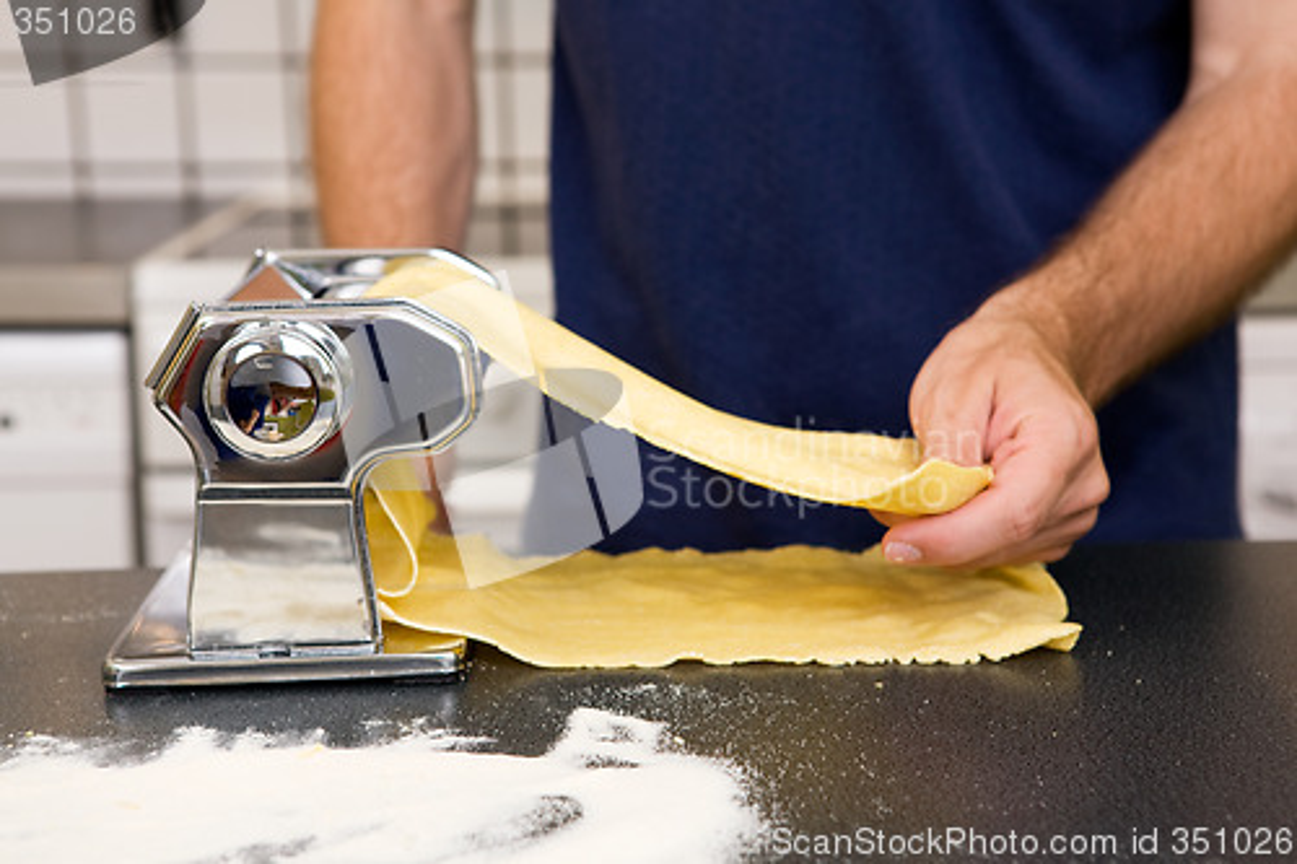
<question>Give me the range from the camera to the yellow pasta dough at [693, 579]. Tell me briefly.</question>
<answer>892 mm from the camera.</answer>
